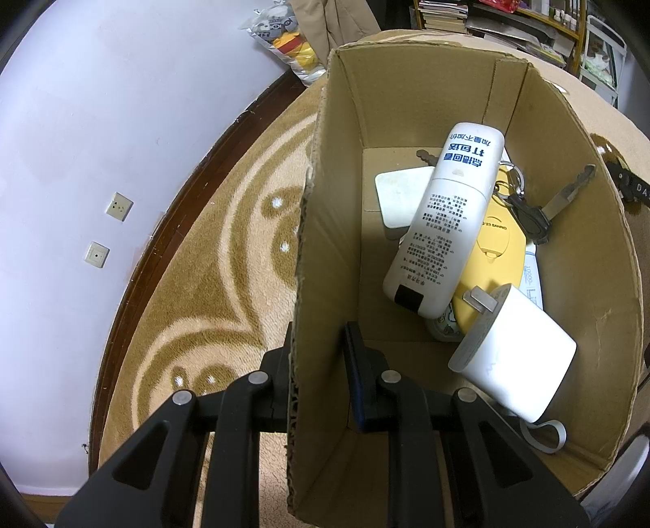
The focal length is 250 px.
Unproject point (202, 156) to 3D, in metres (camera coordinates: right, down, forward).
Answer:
(-0.490, -0.448, 0.882)

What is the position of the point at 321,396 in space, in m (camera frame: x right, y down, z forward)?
(0.000, 0.052, 0.090)

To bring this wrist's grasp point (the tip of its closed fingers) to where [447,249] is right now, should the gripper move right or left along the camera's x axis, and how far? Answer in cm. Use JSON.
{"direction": "right", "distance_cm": 6.6}

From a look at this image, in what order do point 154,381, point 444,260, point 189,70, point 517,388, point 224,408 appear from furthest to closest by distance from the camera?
1. point 189,70
2. point 154,381
3. point 444,260
4. point 517,388
5. point 224,408

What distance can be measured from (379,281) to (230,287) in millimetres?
139

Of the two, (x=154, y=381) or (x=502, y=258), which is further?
(x=154, y=381)

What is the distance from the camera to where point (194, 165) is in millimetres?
872

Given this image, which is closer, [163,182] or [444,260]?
[444,260]

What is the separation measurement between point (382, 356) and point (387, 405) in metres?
0.025

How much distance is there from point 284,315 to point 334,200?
12.2 centimetres

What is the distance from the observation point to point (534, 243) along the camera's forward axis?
123 millimetres

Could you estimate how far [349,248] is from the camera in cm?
13.7

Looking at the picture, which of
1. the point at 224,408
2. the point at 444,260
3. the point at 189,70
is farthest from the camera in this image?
the point at 189,70

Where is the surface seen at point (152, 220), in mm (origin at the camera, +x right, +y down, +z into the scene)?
(-675, -179, 824)

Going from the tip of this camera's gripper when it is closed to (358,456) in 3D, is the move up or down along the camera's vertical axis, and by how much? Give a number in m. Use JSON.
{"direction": "down", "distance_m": 0.094}

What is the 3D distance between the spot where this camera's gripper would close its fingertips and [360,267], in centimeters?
6.1

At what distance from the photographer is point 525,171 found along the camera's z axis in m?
0.132

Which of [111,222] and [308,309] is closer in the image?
[308,309]

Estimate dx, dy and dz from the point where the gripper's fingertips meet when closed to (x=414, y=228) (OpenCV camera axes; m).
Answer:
(0.053, -0.056, 0.005)

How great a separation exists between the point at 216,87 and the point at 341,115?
974 mm

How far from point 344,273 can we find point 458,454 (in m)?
0.098

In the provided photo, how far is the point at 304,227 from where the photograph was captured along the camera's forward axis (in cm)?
7.7

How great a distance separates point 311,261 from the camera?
0.082m

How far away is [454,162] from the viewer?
0.128 m

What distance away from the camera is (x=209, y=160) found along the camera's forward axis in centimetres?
89.9

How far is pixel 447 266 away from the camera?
120 millimetres

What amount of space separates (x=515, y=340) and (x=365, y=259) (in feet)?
0.381
